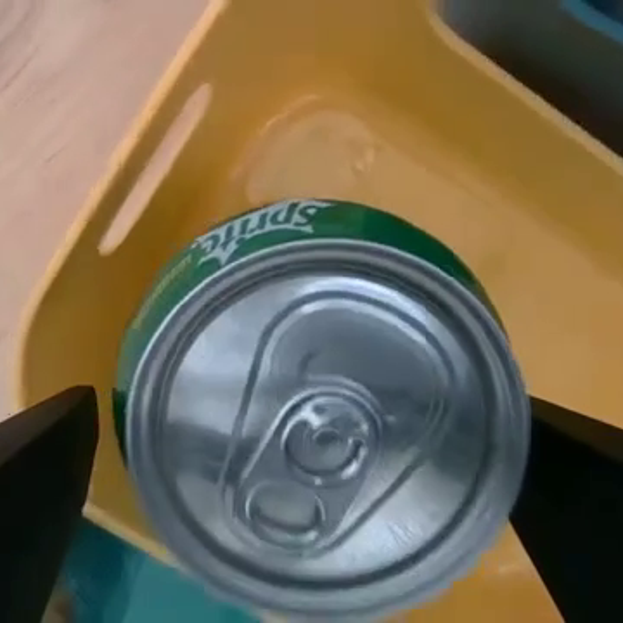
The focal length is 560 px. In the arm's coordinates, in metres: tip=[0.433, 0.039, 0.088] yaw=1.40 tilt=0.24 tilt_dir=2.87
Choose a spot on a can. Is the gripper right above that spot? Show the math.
Can: at (322, 398)
Going straight down, the gripper lands at: (288, 414)
Offset right in the image ~ 0.001 m
Offset up in the image ~ 0.010 m
Image right, in the arm's axes = (cos(yaw), sin(yaw)) = (cos(1.40), sin(1.40)) = (0.170, 0.985)
Image up, in the arm's axes = (-sin(yaw), cos(yaw)) = (-0.985, 0.170)
Move = offset right * image right + offset up * image up = 0.001 * (0.170, 0.985) + 0.010 * (-0.985, 0.170) = (-0.010, 0.003) m
Target = tip + move = (0.433, 0.039) + (-0.010, 0.003) = (0.423, 0.042) m
Distance to move = sqrt((-0.010)**2 + 0.003**2) = 0.010 m
Lined up (within 0.02 m)? 0.010 < 0.02, so yes
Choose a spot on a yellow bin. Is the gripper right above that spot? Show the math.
Yellow bin: at (326, 97)
Going straight down, the gripper lands at: (288, 414)
Offset right in the image ~ 0.022 m
Offset up in the image ~ 0.083 m
Image right, in the arm's axes = (cos(yaw), sin(yaw)) = (cos(1.40), sin(1.40)) = (0.170, 0.985)
Image up, in the arm's axes = (-sin(yaw), cos(yaw)) = (-0.985, 0.170)
Move = offset right * image right + offset up * image up = 0.022 * (0.170, 0.985) + 0.083 * (-0.985, 0.170) = (-0.078, 0.036) m
Target = tip + move = (0.433, 0.039) + (-0.078, 0.036) = (0.355, 0.075) m
Distance to move = sqrt((-0.078)**2 + 0.036**2) = 0.086 m
Lined up (within 0.02 m)? 0.086 >= 0.02, so no
